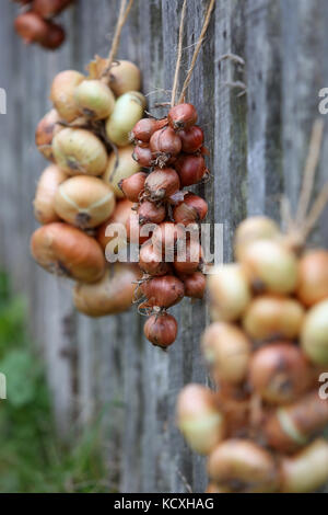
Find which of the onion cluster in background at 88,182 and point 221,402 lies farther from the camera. The onion cluster in background at 88,182.
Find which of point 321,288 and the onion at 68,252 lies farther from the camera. The onion at 68,252.
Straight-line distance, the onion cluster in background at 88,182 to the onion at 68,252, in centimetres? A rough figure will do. Approx. 8 centimetres.
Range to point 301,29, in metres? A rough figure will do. Approx. 0.73 metres.
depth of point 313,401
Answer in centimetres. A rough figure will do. Approx. 68 centimetres.
